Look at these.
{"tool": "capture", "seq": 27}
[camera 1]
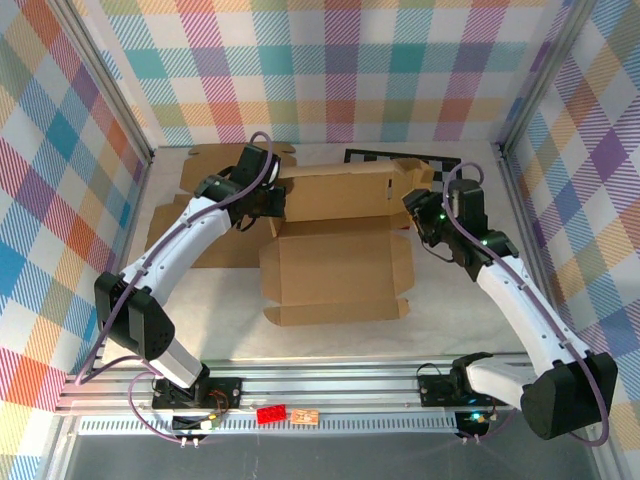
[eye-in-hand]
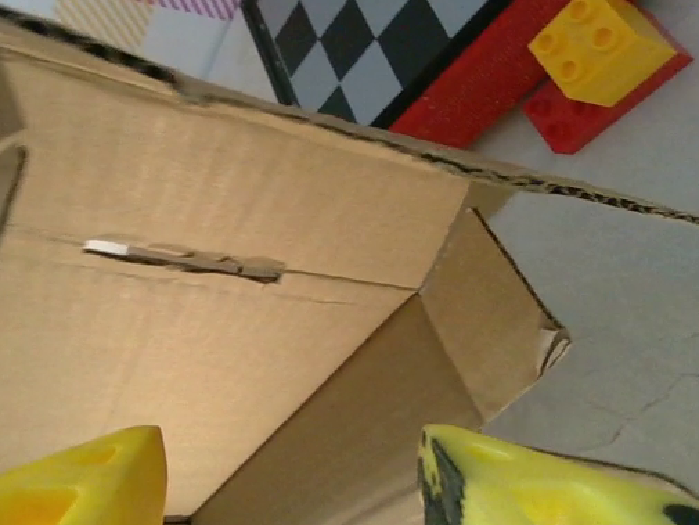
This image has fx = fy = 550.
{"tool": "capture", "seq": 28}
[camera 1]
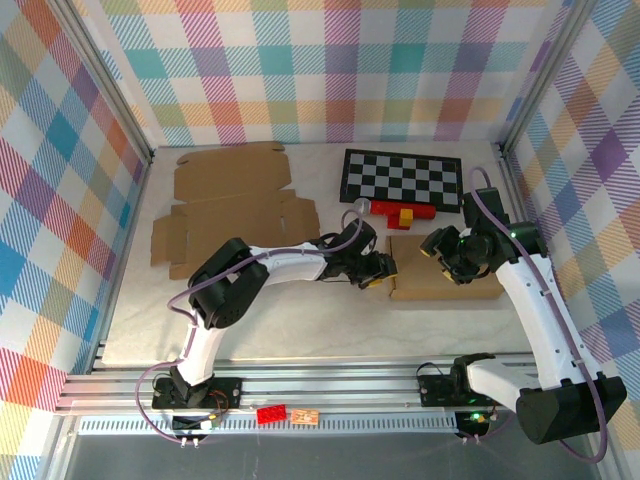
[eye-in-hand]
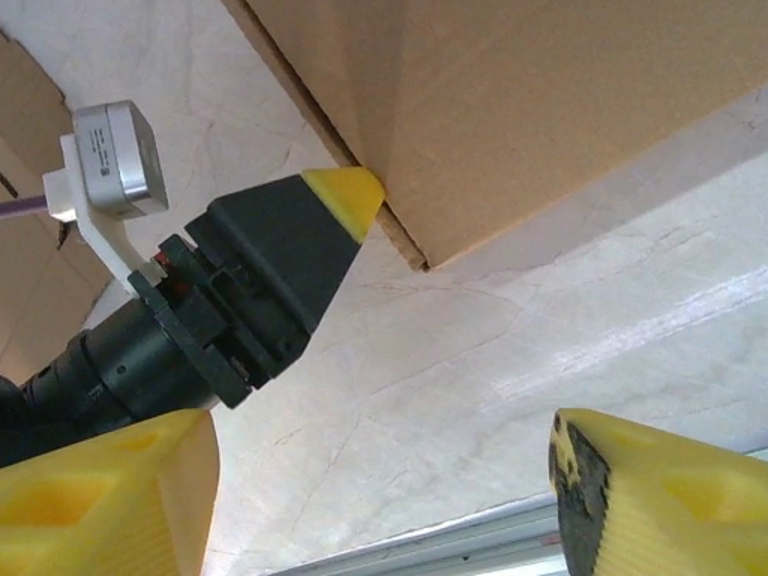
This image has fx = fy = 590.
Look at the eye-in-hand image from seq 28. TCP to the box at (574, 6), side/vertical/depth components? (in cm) 6.6 cm to the right, 4.9 cm up, 14.2 cm forward
